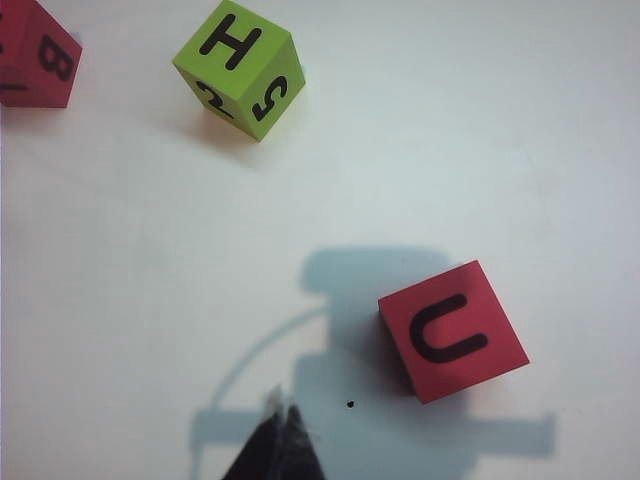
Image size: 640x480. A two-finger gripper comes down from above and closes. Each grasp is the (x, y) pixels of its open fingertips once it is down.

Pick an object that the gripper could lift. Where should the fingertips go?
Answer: [[376, 361], [509, 307]]

